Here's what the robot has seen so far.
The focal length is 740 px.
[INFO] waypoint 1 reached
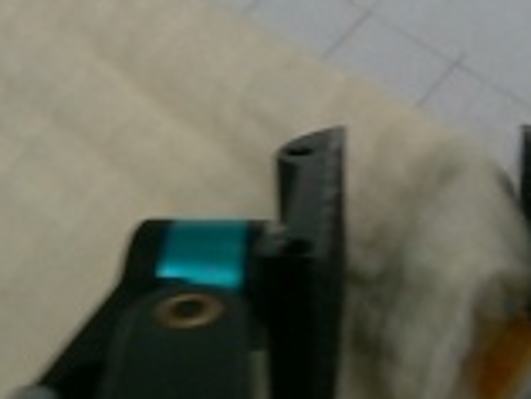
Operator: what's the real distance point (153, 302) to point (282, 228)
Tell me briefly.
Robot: About 15 mm, straight-line.
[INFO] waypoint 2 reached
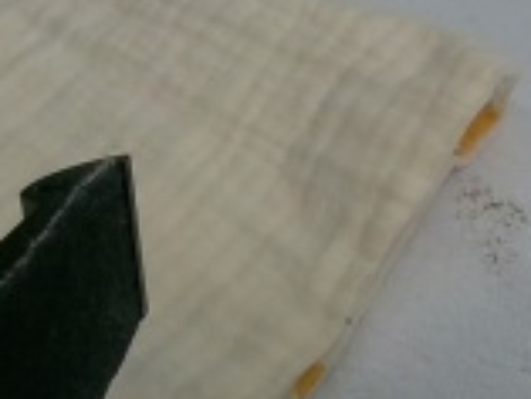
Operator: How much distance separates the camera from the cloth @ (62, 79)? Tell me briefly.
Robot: I'd estimate 223 mm.
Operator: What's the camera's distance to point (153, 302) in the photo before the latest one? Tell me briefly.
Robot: Estimated at 71 mm.
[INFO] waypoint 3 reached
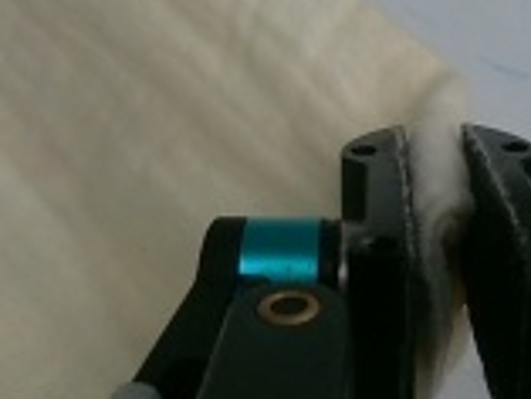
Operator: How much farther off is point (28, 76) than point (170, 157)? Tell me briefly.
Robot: Around 22 mm deeper.
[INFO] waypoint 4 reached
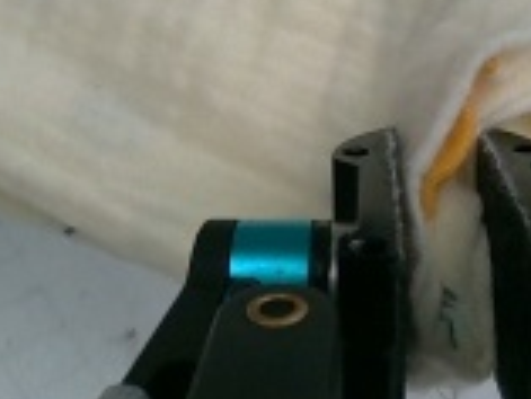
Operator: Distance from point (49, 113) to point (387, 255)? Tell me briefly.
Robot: They're about 82 mm apart.
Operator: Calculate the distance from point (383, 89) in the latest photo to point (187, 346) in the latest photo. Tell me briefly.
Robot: The distance is about 67 mm.
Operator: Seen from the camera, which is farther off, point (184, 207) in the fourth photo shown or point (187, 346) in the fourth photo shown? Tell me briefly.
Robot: Point (184, 207) in the fourth photo shown is deeper.
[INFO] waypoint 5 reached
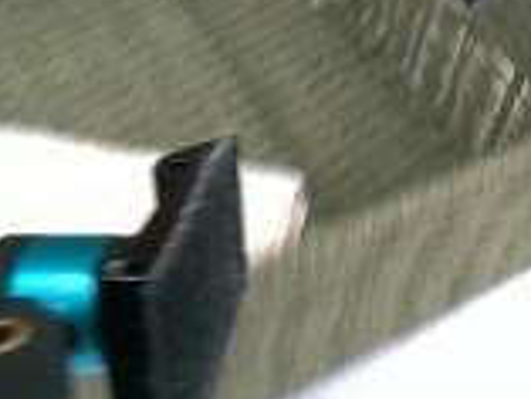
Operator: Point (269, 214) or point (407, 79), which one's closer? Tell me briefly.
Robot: Point (269, 214), by the look of it.
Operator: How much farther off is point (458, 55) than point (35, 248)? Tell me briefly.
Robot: Point (458, 55) is 245 mm farther back.
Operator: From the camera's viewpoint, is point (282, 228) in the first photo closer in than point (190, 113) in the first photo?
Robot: yes
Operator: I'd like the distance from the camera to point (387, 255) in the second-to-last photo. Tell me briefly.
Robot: Somewhere near 75 mm.
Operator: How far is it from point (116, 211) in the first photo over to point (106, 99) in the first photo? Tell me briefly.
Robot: Close to 20 mm.
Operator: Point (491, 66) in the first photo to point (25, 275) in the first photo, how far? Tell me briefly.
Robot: I'd say 84 mm.
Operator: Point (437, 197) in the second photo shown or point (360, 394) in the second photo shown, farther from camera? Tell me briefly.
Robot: Probably point (437, 197) in the second photo shown.
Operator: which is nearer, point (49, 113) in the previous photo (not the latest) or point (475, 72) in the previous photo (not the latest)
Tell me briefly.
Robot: Going with point (475, 72) in the previous photo (not the latest).
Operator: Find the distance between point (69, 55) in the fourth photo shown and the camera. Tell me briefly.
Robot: Roughly 138 mm from the viewpoint.
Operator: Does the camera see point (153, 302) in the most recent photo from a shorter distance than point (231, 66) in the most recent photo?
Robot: yes
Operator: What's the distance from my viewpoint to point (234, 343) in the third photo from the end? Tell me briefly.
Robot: Maybe 64 mm.
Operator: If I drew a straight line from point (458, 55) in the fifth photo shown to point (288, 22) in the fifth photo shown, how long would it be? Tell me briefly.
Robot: I'd say 108 mm.
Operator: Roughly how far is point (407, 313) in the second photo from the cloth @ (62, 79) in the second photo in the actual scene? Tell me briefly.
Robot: I'd say 125 mm.
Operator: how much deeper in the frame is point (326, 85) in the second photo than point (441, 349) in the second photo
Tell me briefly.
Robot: My estimate is 53 mm.
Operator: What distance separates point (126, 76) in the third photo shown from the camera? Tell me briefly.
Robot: Its depth is about 122 mm.
